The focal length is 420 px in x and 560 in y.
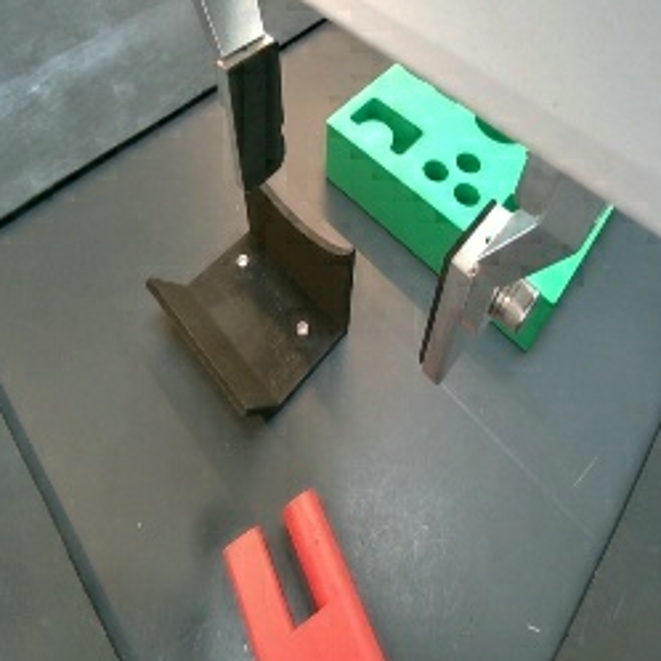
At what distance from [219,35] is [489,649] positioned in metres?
0.278

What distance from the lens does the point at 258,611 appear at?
0.761 feet

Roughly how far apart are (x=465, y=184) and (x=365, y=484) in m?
0.206

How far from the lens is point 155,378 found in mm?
320

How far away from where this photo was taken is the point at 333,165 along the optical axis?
1.333ft

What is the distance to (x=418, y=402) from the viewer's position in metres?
0.318

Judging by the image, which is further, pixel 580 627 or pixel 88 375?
pixel 88 375

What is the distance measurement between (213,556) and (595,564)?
0.249 m

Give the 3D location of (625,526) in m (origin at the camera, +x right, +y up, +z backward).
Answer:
(0.192, -0.096, -0.272)

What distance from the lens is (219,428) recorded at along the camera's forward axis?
0.997 ft

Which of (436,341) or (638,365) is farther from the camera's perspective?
(638,365)

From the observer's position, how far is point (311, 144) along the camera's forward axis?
0.446 metres

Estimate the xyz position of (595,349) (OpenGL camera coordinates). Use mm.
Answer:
(219, -11, -344)

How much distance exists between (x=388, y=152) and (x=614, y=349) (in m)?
0.225

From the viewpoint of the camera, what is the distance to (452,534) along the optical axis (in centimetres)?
27.6

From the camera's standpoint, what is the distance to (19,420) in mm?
301

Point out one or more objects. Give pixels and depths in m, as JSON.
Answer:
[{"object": "fixture", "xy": [428, 163], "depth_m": 0.366}, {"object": "floor", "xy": [399, 436], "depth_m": 0.306}]

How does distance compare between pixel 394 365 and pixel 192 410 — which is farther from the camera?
pixel 394 365
